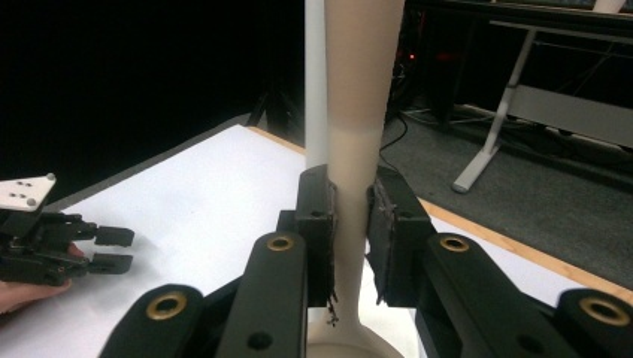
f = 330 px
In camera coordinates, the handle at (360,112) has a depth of 3.0 inches.
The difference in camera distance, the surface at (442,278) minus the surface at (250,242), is -15.1 inches.
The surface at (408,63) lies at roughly 79.0 inches from the camera.
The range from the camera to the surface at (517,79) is 56.3 inches.
